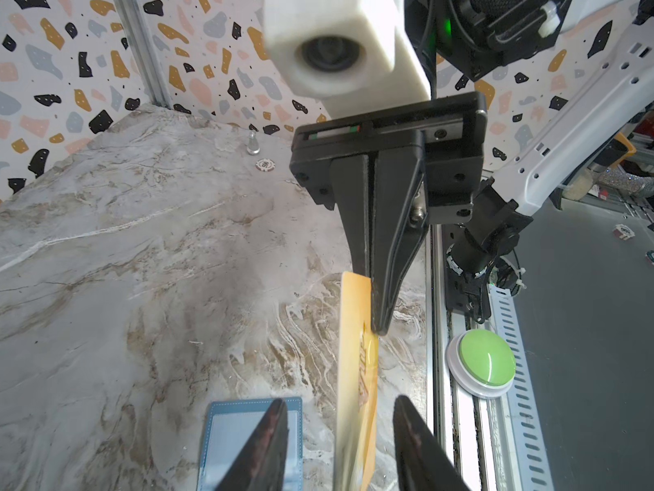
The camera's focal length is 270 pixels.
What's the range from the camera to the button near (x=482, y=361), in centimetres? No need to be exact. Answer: The button near (x=482, y=361) sits about 35cm away.
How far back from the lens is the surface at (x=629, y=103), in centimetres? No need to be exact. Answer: Roughly 28cm from the viewpoint.
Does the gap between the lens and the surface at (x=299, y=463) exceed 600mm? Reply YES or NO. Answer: NO.
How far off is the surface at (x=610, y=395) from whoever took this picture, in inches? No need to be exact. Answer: Somewhere near 15in.
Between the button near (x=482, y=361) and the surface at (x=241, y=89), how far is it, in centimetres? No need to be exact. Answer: Looks like 74cm.
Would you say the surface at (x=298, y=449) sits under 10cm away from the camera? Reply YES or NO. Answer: NO.
